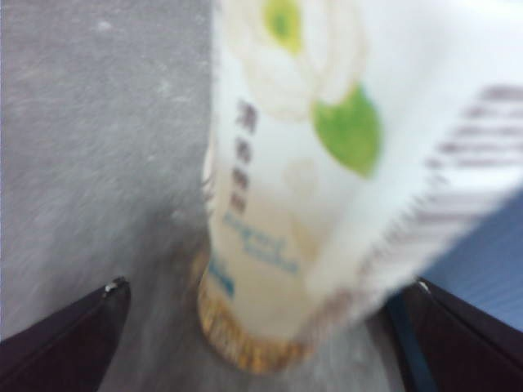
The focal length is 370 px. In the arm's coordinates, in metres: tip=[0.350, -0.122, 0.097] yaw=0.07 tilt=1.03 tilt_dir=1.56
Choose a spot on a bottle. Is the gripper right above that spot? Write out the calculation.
Bottle: at (328, 188)
Going straight down, the gripper lands at: (250, 350)
Error right in the picture ~ 0.001 m
Error up in the picture ~ -0.011 m (measured in the arm's xy plane; from this camera angle, the point appears above the landing spot)
Picture right, in the arm's axes = (cos(yaw), sin(yaw)) = (cos(0.07), sin(0.07)) = (0.998, 0.070)
Picture up, in the arm's axes = (-sin(yaw), cos(yaw)) = (-0.070, 0.998)
Move = error right * picture right + error up * picture up = 0.001 * (0.998, 0.070) + (-0.011) * (-0.070, 0.998) = (0.002, -0.011) m
Target = tip + move = (0.350, -0.122) + (0.002, -0.011) = (0.352, -0.133) m
Distance to move = sqrt(0.002**2 + (-0.011)**2) = 0.011 m
Lined up (within 0.02 m)? 0.011 < 0.02, so yes
